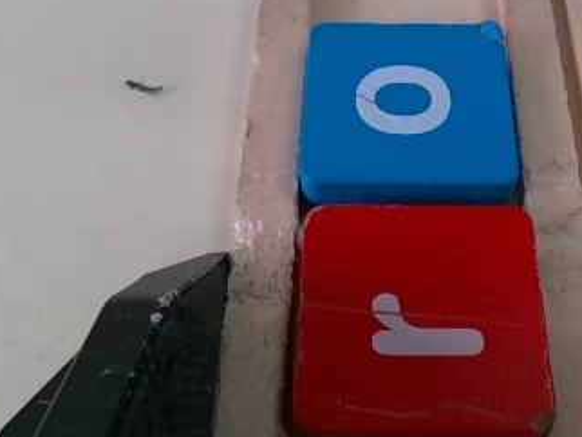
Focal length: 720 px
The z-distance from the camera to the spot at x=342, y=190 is 0.099 metres.
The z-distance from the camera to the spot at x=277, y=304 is 0.096 metres.
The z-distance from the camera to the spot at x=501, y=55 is 0.109 metres.
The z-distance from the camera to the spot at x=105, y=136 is 0.123 metres.
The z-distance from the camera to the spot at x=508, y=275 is 0.091 metres.
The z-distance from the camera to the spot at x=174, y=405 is 0.077 metres.
